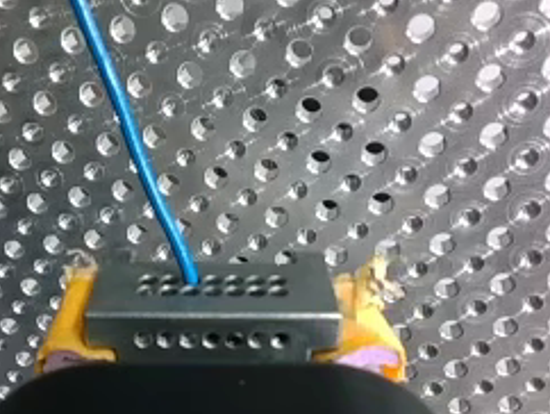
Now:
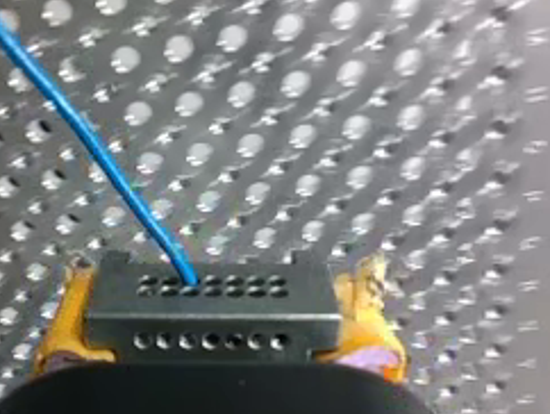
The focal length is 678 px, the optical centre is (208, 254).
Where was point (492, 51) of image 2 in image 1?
out of view
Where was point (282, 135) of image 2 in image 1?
out of view
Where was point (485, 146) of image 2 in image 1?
out of view
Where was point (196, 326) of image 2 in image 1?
moved
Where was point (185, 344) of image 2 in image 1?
moved
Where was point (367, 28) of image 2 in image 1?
out of view
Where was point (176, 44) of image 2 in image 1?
out of view
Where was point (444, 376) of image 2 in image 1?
out of view
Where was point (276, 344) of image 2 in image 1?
moved
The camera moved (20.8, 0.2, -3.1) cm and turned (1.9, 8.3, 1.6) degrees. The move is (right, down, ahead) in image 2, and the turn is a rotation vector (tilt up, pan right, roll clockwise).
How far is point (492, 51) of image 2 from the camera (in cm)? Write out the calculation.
In image 1: out of view, so can't triangulate
Estimated depth ≈ 24.0 cm
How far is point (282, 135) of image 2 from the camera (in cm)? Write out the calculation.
In image 1: out of view, so can't triangulate
Estimated depth ≈ 26.0 cm
